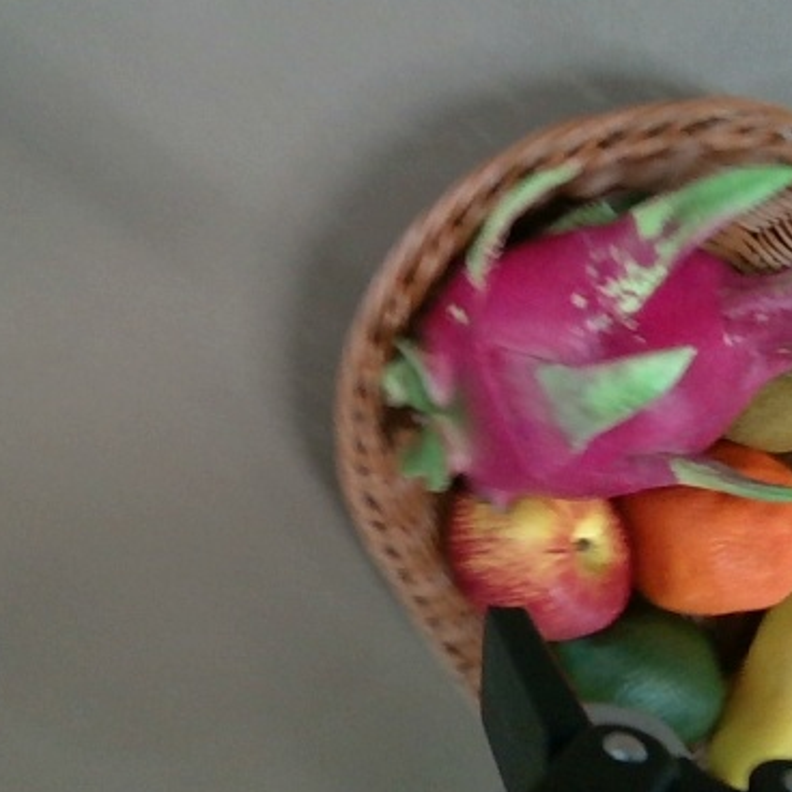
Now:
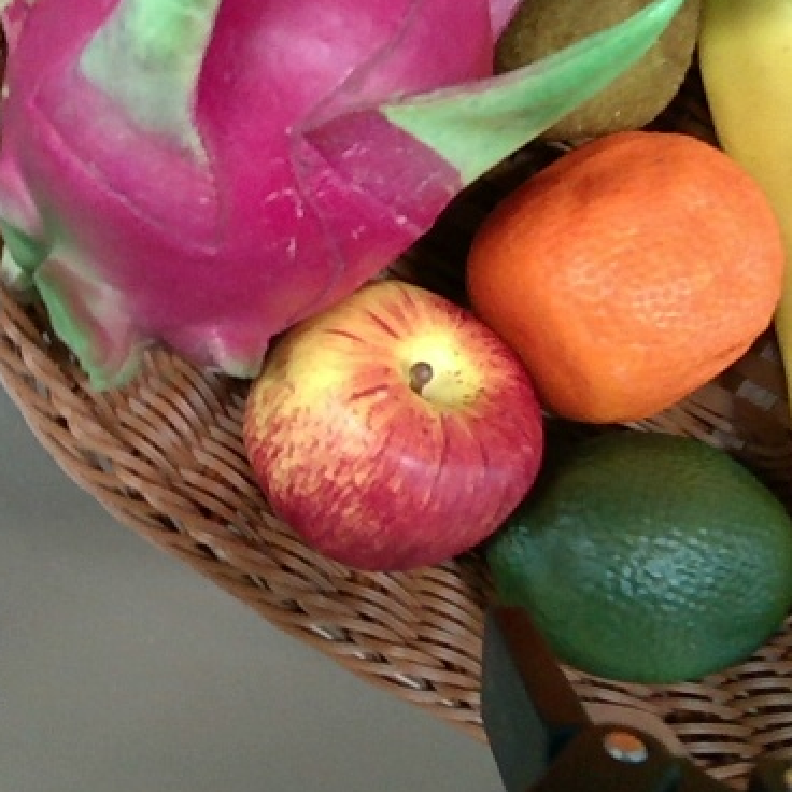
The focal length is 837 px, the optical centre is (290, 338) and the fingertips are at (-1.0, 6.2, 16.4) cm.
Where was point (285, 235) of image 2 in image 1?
[580, 487]
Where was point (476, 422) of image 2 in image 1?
[599, 586]
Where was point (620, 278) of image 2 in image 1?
[720, 554]
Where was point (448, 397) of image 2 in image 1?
[589, 562]
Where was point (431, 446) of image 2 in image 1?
[575, 594]
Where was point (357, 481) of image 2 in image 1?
[526, 595]
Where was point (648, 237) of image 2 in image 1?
[747, 540]
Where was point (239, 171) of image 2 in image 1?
[585, 459]
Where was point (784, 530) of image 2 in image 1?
[719, 700]
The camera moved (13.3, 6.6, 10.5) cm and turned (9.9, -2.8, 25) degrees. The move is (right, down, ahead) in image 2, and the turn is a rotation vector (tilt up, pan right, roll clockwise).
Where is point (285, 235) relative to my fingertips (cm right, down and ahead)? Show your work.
Same point in image 1: (580, 487)
Lens distortion: small
With the camera's turn undone = (580, 487) rotated by (-9.9, 2.8, -25) degrees = (706, 486)
Parallax in x = 706 − 285 = 421 px
Pixels from centre = 706 − 290 = 416 px
Depth = (focal length × move right − pixels from centre × move ahead) / parallax = (837 × 13.3 − 416 × 10.5) / 421 = (11132.1 − 4368) / 421 = 6764.1 / 421 = 16.1 cm
Right of the camera = (x − centre x) × depth / focal length = (285 − 290) × 16.1 / 837 = -0.1 cm
Down from the camera = (y − centre y) × depth / focal length = (235 − 338) × 16.1 / 837 = -2.0 cm
From the fingertips = (right, down, depth) − fingertips = (-0.1, -2.0, 16.1) − (-1.0, 6.2, 16.4) = (0.9, -8.2, -0.3) cm
Would closing now pinch that exact spot? no
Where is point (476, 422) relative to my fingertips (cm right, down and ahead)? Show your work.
Same point in image 1: (599, 586)
Lens distortion: small
With the camera's turn undone = (599, 586) rotated by (-9.9, 2.8, -25) degrees = (779, 576)
Parallax in x = 779 − 476 = 303 px
Pixels from centre = 779 − 290 = 489 px
Depth = (focal length × move right − pixels from centre × move ahead) / parallax = (837 × 13.3 − 489 × 10.5) / 303 = (11132.1 − 5134.5) / 303 = 5997.6 / 303 = 19.8 cm
Right of the camera = (x − centre x) × depth / focal length = (476 − 290) × 19.8 / 837 = 4.4 cm
Down from the camera = (y − centre y) × depth / focal length = (422 − 338) × 19.8 / 837 = 2.0 cm
From the fingertips = (right, down, depth) − fingertips = (4.4, 2.0, 19.8) − (-1.0, 6.2, 16.4) = (5.4, -4.2, 3.4) cm
Would closing now pinch that exact spot? no
